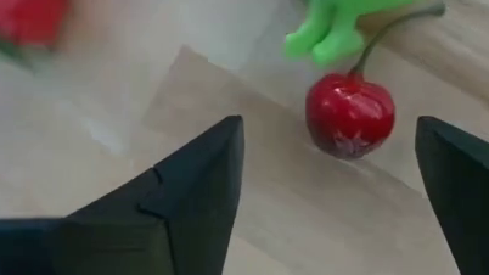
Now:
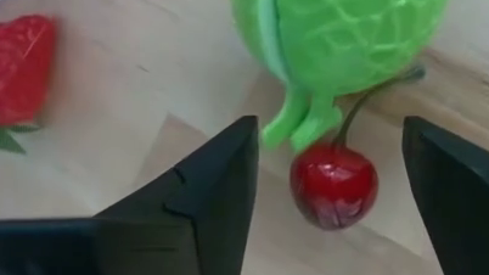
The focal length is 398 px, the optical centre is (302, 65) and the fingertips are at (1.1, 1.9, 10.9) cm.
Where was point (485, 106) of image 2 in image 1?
out of view
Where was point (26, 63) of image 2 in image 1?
out of view
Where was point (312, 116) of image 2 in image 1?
[334, 34]
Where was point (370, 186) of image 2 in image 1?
[386, 120]
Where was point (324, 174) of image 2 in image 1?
[341, 98]
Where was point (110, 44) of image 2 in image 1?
out of view
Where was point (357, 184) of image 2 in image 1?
[373, 116]
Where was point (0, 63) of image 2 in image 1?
out of view
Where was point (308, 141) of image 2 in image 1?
[330, 57]
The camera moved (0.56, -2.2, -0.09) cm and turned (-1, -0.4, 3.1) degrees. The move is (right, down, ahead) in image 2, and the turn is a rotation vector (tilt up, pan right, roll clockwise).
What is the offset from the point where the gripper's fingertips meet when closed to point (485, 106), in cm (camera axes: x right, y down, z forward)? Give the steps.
Match in image 1: out of view, so can't triangulate
Depth by eye ≈ 11.2 cm
Right of the camera = (x − centre x) × depth / focal length = (485 − 302) × 11.2 / 398 = 5.1 cm
Down from the camera = (y − centre y) × depth / focal length = (106 − 65) × 11.2 / 398 = 1.2 cm
Offset = (right, down, depth) − fingertips = (5.1, 1.2, 11.2) − (1.1, 1.9, 10.9) = (4.0, -0.7, 0.3) cm
Between the fingers? maybe
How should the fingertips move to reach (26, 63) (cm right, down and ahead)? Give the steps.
Match in image 1: out of view, so can't triangulate
Depth by eye ≈ 11.5 cm
Right of the camera = (x − centre x) × depth / focal length = (26 − 302) × 11.5 / 398 = -8.0 cm
Down from the camera = (y − centre y) × depth / focal length = (63 − 65) × 11.5 / 398 = -0.1 cm
Offset = (right, down, depth) − fingertips = (-8.0, -0.1, 11.5) − (1.1, 1.9, 10.9) = (-9.1, -2.0, 0.6) cm
Between the fingers? no
